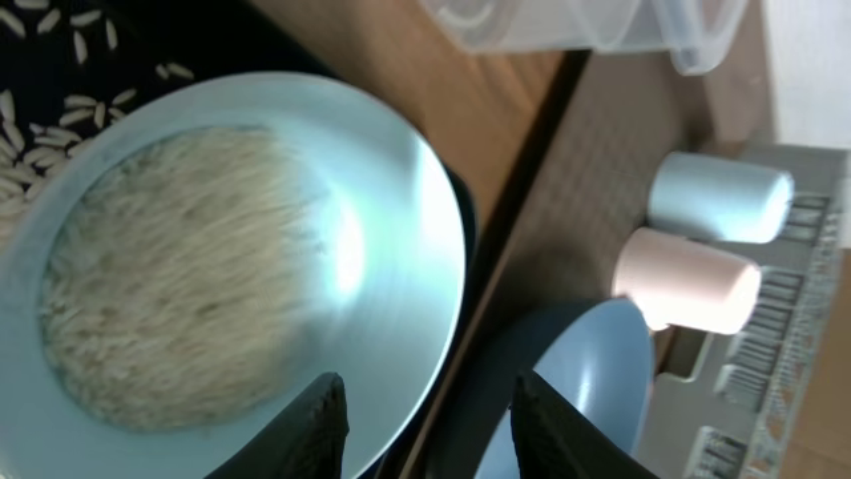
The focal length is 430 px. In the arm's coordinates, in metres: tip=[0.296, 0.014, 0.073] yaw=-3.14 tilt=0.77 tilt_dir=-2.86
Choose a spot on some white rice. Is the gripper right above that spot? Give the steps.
White rice: pixel (154, 240)
Where the gripper would land: (268, 288)
Gap right in the image ≈ -0.032 m
Gap up in the image ≈ 0.023 m
Image right, in the arm's axes = (cos(yaw), sin(yaw)) = (cos(-3.14), sin(-3.14)) = (-1.000, -0.002)
Image up, in the arm's axes = (-sin(yaw), cos(yaw)) = (0.002, -1.000)
Move = gap right × image right + gap up × image up = -0.032 × (-1.000, -0.002) + 0.023 × (0.002, -1.000) = (0.032, -0.023) m
New position = tip + move = (0.296, 0.014) + (0.032, -0.023) = (0.328, -0.009) m
Distance to move = √(0.032² + (-0.023)²) = 0.039 m
Lined up (within 0.02 m)? 0.039 ≥ 0.02, so no
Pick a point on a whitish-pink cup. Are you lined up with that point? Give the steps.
Whitish-pink cup: pixel (689, 284)
Where the gripper would land: (268, 288)
Gap right in the image ≈ 0.287 m
Gap up in the image ≈ -0.054 m
Image right, in the arm's axes = (cos(yaw), sin(yaw)) = (cos(-3.14), sin(-3.14)) = (-1.000, -0.002)
Image up, in the arm's axes = (-sin(yaw), cos(yaw)) = (0.002, -1.000)
Move = gap right × image right + gap up × image up = 0.287 × (-1.000, -0.002) + (-0.054) × (0.002, -1.000) = (-0.287, 0.053) m
New position = tip + move = (0.296, 0.014) + (-0.287, 0.053) = (0.009, 0.067) m
Distance to move = √((-0.287)² + 0.053²) = 0.292 m
Lined up (within 0.02 m)? 0.292 ≥ 0.02, so no
